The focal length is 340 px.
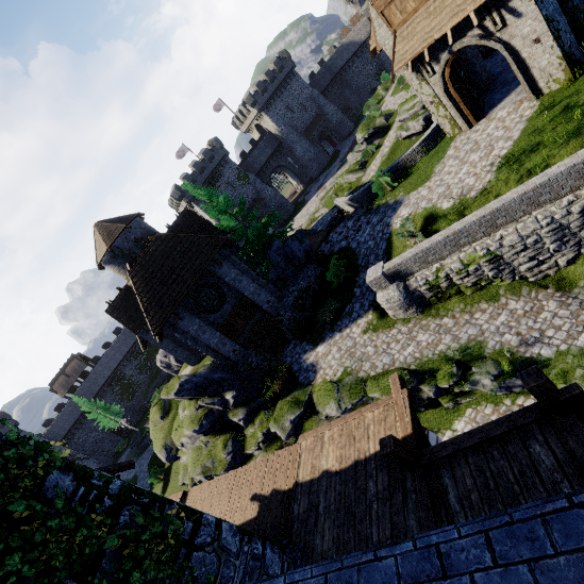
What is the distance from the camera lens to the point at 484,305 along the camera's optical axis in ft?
48.6

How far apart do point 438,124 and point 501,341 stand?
1402 cm

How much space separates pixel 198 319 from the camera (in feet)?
67.5

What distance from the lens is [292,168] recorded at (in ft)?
215

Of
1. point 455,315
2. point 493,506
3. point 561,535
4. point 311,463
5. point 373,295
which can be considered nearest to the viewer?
point 561,535

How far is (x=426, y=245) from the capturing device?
1497cm

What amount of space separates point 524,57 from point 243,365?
20448mm

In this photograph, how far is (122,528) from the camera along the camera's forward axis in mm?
6175

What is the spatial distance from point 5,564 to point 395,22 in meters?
21.9

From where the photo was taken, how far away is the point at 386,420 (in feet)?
27.9

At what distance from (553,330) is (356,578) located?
13.4 m

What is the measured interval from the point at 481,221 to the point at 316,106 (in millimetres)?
58308

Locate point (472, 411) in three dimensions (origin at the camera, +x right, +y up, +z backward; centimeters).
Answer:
(718, -475, -1309)

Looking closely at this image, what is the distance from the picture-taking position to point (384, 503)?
7133mm

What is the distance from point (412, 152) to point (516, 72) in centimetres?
698

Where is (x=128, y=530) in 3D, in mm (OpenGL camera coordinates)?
(-3010, -4392, -6090)

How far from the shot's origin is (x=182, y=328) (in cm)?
2022

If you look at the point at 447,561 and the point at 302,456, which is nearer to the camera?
the point at 447,561

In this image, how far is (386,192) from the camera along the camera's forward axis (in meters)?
21.7

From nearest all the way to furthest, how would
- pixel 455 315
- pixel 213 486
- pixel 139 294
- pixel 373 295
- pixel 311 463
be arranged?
pixel 311 463, pixel 213 486, pixel 455 315, pixel 373 295, pixel 139 294

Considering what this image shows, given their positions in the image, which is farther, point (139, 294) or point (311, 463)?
point (139, 294)

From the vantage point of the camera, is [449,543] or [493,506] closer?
[449,543]

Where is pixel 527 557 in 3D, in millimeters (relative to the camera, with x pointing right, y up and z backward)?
(1419, -1607, -1932)
